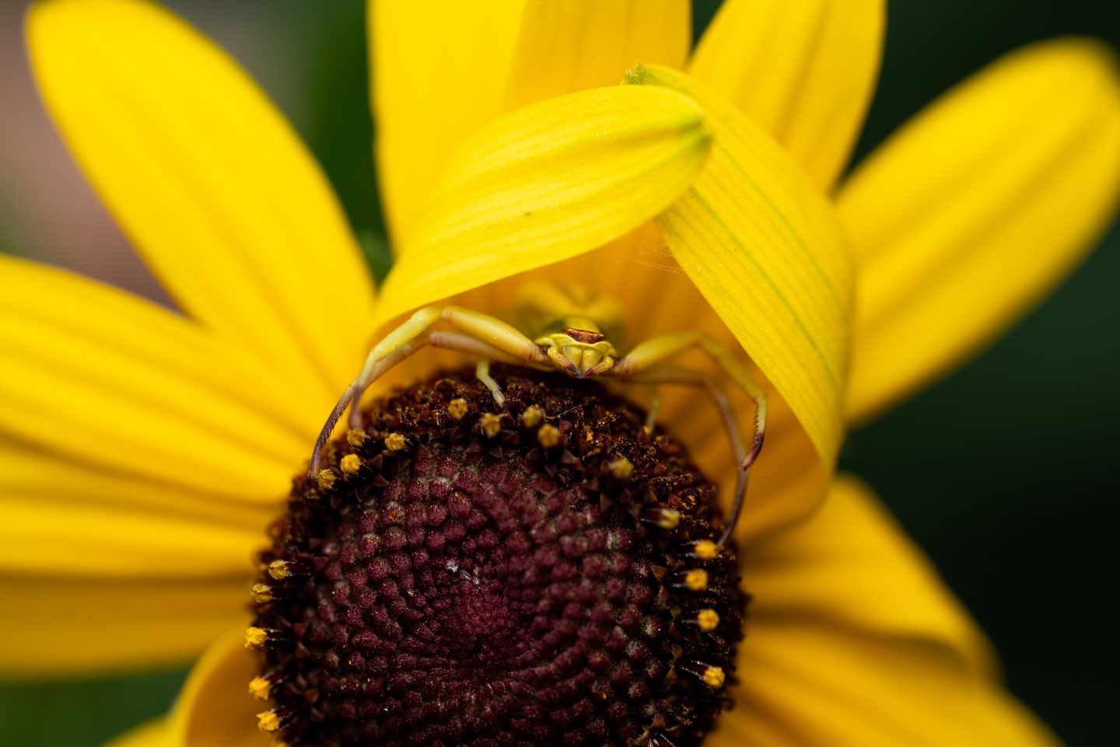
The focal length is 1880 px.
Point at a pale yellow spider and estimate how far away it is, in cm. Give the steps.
Location: (564, 354)
Opposite edges: (386, 337), (761, 391)
Size in pixels = √((761 − 386)² + (391 − 337)²) = 379 px
Real size ≈ 1.3 cm
Depth = focal length × real size ÷ size in pixels = 1880 × 1.3 ÷ 379 = 6.4 cm
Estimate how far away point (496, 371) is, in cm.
6.5
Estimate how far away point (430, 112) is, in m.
0.069
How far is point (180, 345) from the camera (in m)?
0.070
